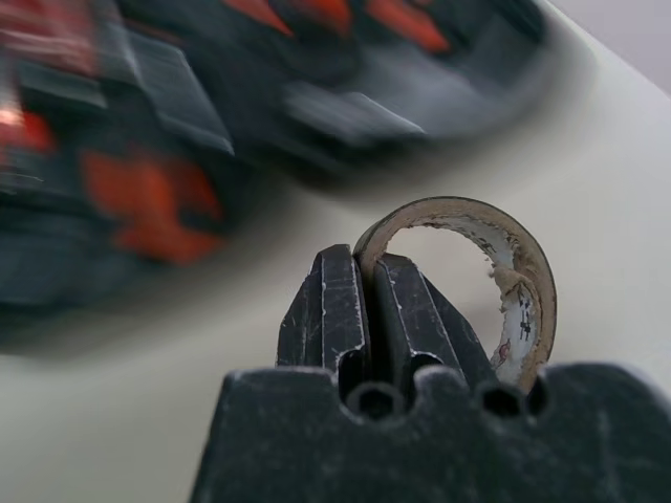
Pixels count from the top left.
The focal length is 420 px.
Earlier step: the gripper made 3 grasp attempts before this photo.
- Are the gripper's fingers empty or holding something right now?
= Holding something
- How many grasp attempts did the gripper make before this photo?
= The gripper made 3 grasp attempts before this photo.
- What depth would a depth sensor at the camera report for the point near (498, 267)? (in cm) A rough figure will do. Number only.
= 11
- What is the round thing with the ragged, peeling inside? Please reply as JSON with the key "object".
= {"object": "worn cardboard-like ring, possibly a tape roll core"}
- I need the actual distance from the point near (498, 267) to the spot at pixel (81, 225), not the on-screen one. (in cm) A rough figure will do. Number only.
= 16
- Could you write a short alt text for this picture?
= A dark robotic gripper pinches a worn ring above a pale surface, with blurry black and orange objects behind it.
